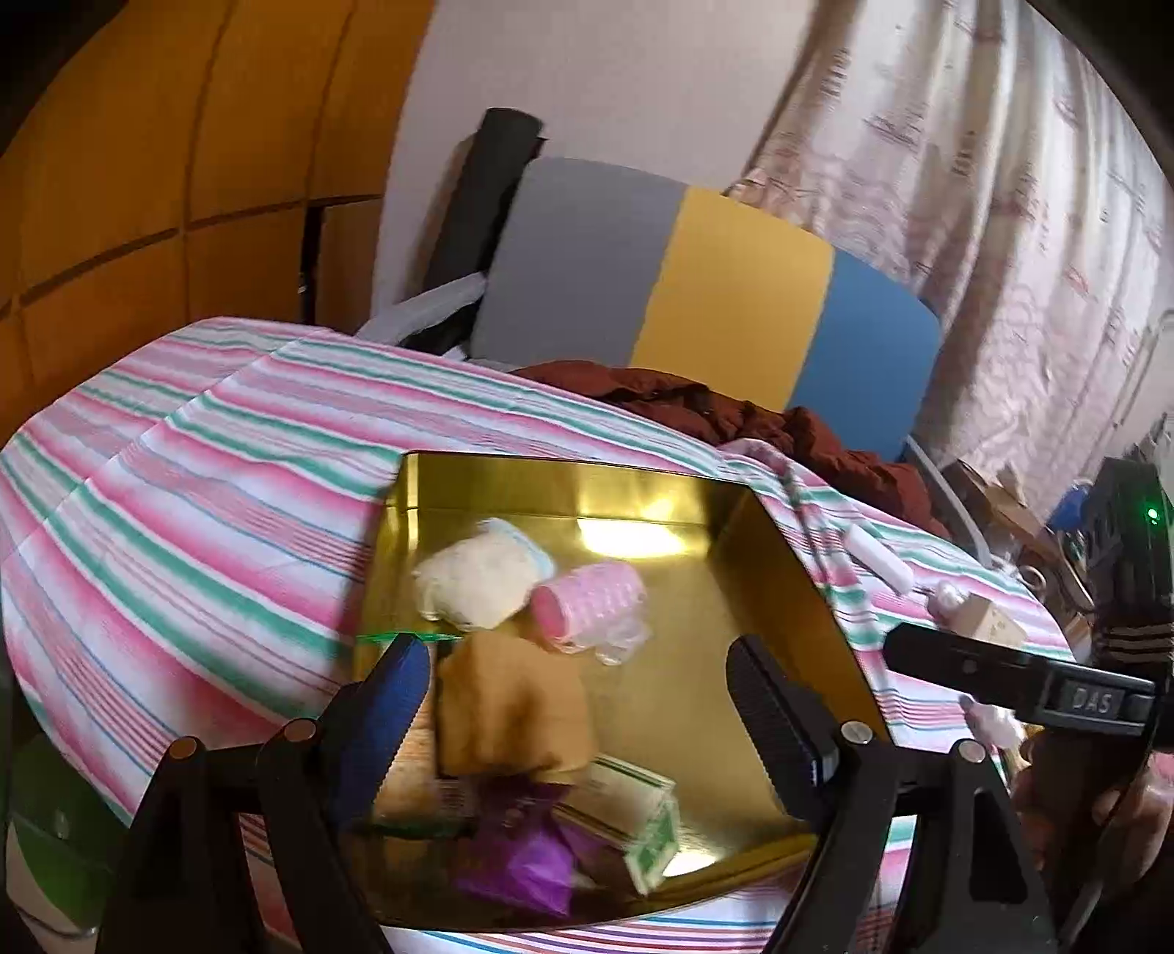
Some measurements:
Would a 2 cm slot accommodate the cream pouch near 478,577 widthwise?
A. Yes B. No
B.

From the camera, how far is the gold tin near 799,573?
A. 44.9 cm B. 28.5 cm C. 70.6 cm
B.

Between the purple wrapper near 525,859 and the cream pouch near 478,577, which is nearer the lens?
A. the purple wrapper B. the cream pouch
A.

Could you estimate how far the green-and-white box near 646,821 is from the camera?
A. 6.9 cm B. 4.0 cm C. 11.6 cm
C.

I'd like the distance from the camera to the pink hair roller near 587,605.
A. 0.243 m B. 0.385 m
A.

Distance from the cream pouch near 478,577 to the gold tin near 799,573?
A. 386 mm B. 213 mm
B.

